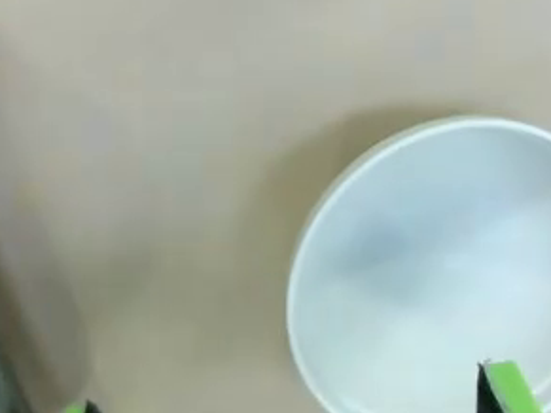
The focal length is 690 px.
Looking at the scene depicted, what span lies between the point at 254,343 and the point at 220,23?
115 millimetres

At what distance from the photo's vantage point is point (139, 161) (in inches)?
8.56

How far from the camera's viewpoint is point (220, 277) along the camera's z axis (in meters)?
0.24

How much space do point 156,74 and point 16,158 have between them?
5.3 centimetres

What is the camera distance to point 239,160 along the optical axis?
224 mm

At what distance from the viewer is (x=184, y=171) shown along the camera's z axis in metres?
0.22

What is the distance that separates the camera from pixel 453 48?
22.7cm

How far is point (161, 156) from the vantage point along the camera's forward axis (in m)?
0.22

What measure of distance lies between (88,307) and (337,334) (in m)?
0.09

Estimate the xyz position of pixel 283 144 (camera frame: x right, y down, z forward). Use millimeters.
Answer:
(3, -20, 226)

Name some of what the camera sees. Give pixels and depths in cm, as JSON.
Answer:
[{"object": "bowl", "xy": [459, 277], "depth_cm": 24.0}]

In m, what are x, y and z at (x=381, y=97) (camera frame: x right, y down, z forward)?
(0.036, -0.036, 0.228)

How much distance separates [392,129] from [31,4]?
0.414 feet

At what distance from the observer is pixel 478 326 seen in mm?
248

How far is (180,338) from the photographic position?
24.2 cm
